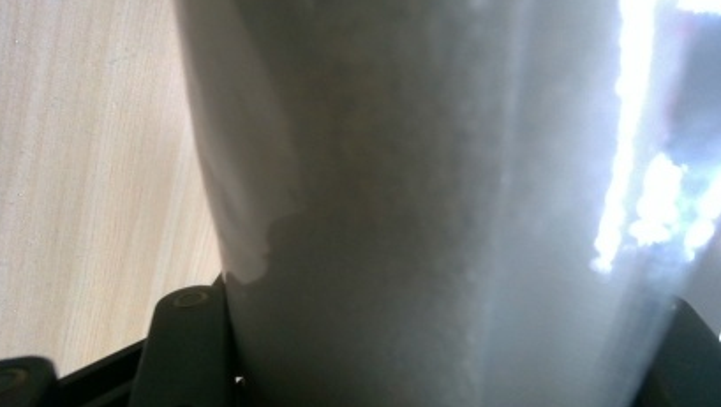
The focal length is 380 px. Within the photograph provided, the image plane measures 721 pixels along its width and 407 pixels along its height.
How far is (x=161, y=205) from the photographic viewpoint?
0.760ft

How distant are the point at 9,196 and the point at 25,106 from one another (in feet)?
0.120

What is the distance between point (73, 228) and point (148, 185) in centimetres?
4.6

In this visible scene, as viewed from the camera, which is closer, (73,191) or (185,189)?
(73,191)

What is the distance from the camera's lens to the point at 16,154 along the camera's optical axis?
151mm

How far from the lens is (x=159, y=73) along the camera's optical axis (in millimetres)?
203

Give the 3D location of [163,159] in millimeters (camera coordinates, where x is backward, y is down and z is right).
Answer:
(-223, -26, -115)

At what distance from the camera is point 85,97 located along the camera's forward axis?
170 millimetres

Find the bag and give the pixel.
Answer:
(411,203)

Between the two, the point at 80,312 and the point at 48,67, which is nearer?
the point at 48,67

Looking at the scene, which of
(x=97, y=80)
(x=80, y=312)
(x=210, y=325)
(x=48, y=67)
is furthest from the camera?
(x=80, y=312)

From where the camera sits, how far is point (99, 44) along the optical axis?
169mm

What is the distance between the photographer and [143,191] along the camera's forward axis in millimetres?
216

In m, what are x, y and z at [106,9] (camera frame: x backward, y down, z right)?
(-0.168, -0.086, -0.112)

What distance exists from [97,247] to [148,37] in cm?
11.1

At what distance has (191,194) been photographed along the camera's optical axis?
0.255 meters

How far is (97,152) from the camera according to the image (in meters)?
0.183

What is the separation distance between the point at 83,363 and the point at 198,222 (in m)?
0.104
